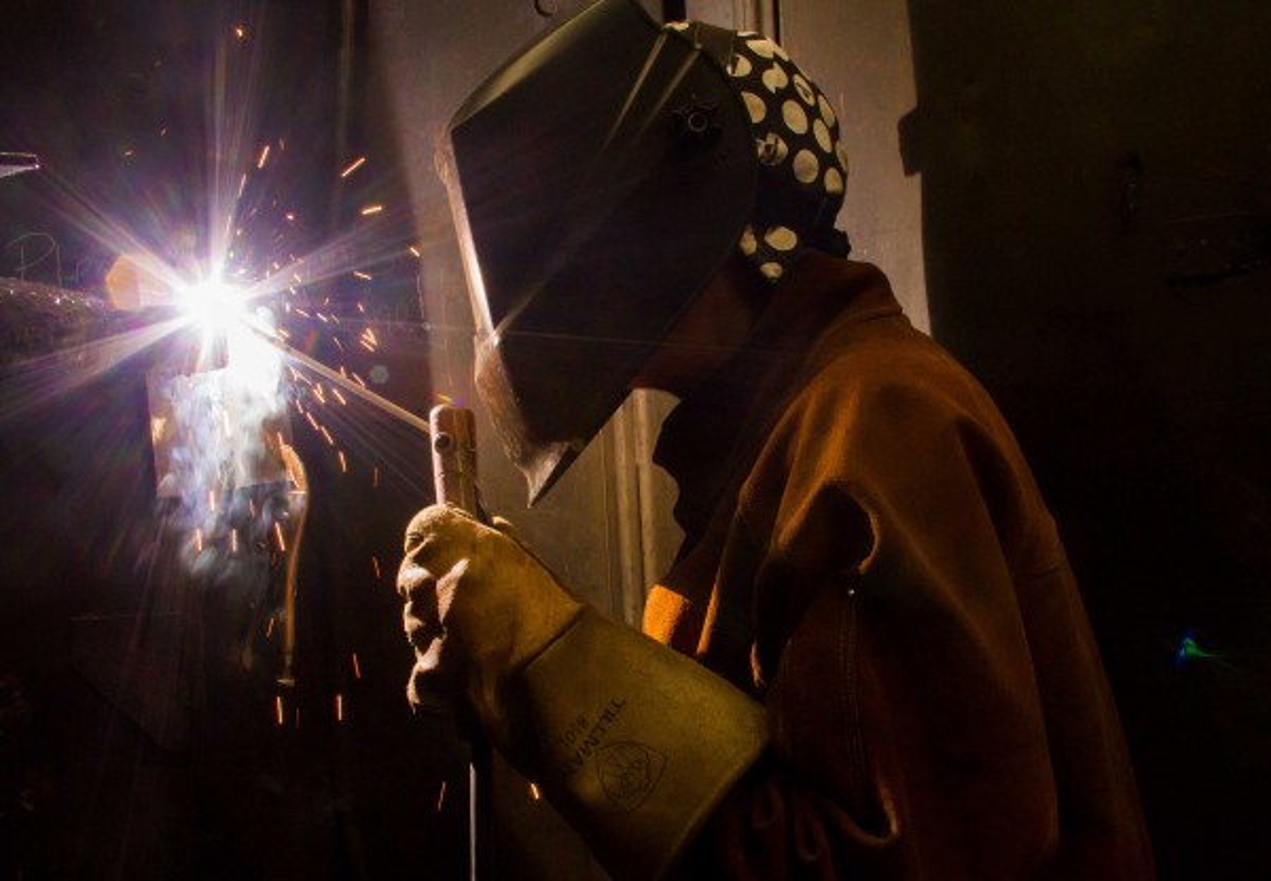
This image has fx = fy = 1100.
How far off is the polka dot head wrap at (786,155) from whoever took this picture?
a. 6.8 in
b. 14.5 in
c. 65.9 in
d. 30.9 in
d
